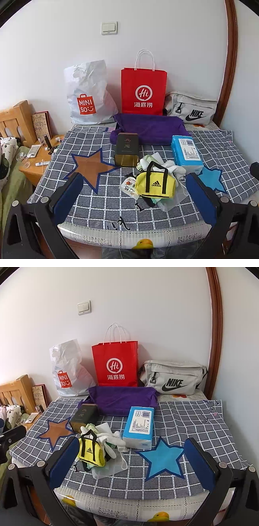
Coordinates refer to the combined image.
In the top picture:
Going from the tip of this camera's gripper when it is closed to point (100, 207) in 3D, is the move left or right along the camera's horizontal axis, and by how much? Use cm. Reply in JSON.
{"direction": "left", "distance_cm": 9.0}

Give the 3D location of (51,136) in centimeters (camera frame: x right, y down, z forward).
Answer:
(-61.9, 4.3, 83.4)

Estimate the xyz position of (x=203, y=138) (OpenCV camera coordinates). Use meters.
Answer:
(0.387, 0.042, 0.560)

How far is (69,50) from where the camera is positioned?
1.810 feet

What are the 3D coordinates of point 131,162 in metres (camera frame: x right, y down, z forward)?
(0.007, 0.111, 0.399)

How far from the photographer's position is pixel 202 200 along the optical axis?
68mm

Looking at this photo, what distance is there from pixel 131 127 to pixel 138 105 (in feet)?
0.417

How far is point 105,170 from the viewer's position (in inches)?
15.55

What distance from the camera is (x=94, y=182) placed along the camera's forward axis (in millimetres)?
349

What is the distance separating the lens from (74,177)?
9.1 centimetres

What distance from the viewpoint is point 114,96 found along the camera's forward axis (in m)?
0.731

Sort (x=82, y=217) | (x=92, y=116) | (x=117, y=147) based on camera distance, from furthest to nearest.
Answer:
(x=92, y=116) → (x=117, y=147) → (x=82, y=217)

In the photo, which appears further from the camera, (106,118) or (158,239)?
(106,118)

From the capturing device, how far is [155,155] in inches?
15.70

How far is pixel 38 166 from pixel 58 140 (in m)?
0.257

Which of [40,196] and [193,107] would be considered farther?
[193,107]

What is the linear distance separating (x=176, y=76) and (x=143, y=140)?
1.536 feet

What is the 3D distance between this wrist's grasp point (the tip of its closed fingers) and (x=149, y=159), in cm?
23.1

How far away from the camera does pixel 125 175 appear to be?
38.1cm

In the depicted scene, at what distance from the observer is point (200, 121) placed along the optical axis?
0.656 m

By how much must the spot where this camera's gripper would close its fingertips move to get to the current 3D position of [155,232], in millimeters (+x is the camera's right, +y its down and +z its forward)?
(59, 215, 94)

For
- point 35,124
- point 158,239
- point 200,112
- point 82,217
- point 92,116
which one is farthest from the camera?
point 35,124

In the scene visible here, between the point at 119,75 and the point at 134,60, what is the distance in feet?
0.414

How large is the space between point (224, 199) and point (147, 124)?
0.584 metres

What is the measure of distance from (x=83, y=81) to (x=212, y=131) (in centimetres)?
73.6

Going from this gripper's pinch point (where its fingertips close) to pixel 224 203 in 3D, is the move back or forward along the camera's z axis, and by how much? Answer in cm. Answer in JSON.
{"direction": "back", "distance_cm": 7.6}
